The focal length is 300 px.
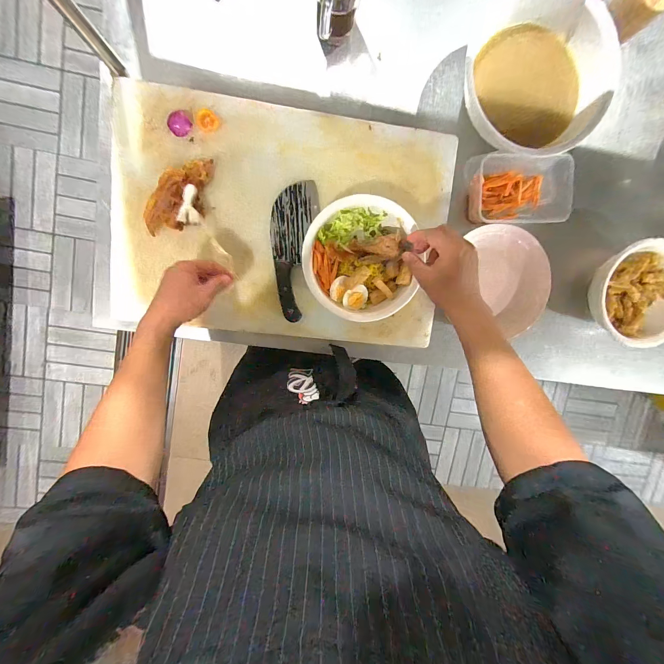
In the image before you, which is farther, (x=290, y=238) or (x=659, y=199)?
(x=659, y=199)

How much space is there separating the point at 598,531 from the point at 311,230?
49.1 cm

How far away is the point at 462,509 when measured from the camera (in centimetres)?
66.7

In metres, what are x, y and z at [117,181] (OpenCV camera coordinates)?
(-0.366, -0.257, 0.513)

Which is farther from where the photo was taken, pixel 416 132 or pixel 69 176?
pixel 69 176

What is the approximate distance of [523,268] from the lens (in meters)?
0.60

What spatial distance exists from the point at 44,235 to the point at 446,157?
147.8 centimetres

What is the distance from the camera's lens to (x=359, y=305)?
1.754 ft

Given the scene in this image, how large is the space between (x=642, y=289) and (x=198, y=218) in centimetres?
86.6

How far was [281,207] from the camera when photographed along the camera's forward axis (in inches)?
21.24

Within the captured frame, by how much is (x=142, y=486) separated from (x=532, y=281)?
718 millimetres

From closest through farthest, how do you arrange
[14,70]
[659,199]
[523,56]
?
[523,56] → [659,199] → [14,70]

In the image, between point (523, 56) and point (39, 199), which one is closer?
point (523, 56)

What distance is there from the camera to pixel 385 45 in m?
0.55

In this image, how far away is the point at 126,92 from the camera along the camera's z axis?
1.641ft

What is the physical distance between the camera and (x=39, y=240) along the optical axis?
46.48 inches

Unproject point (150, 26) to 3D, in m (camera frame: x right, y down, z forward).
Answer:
(-0.308, -0.518, 0.511)

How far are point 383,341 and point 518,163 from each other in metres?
0.43

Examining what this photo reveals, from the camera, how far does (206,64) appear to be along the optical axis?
52.7cm

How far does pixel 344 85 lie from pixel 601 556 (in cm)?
74.1

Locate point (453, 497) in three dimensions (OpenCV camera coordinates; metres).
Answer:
(0.277, 0.376, 0.684)

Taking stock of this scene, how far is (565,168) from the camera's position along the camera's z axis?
0.54 metres

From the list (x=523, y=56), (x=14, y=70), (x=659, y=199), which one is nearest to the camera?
(x=523, y=56)
